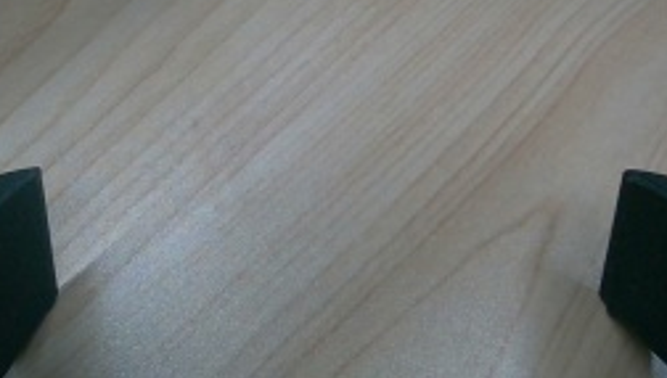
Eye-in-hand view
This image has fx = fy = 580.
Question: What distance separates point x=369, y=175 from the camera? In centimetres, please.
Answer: approximately 11 centimetres

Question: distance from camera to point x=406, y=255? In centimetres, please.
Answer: approximately 10 centimetres

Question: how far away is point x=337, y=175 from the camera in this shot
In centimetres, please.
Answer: approximately 11 centimetres

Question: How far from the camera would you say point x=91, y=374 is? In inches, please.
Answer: approximately 3 inches

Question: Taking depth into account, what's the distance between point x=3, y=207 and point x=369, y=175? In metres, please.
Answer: approximately 0.06 metres

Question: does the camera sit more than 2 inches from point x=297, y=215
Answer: yep

